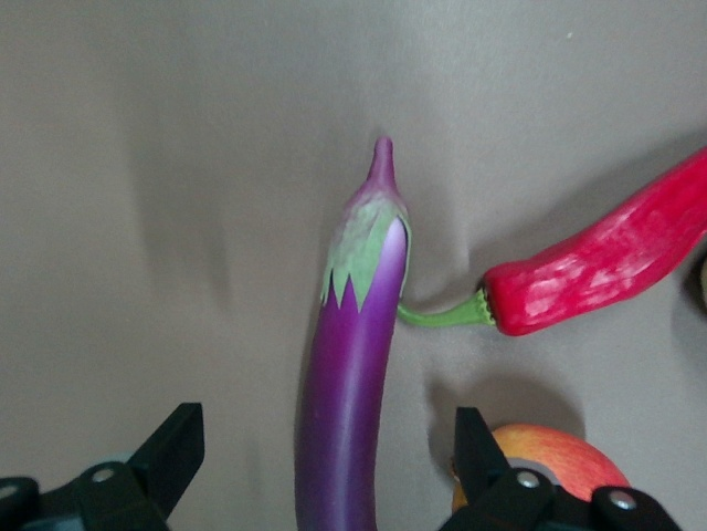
Pulling a string tight with the purple eggplant at (x=369, y=251) as the anchor and the red chili pepper at (x=610, y=262) as the far end, which way does it stretch in the image, right or left? right
After a horizontal flip of the picture, which one should I tell a viewer is the leftmost, the red chili pepper at (x=610, y=262) or the purple eggplant at (x=369, y=251)? the red chili pepper
